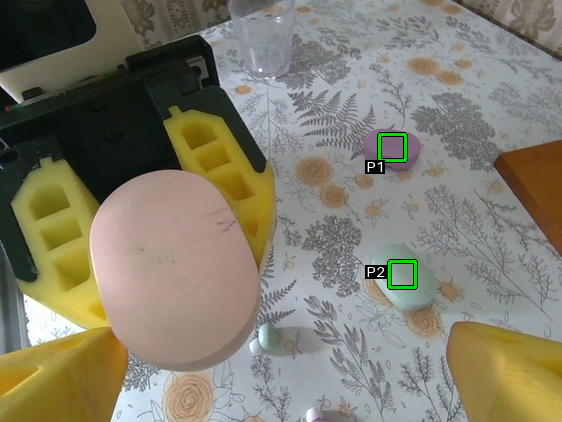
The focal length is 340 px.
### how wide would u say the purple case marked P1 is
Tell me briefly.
0.057 meters wide.

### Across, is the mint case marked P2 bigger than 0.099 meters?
No.

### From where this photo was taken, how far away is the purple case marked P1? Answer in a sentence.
It's 0.366 meters away.

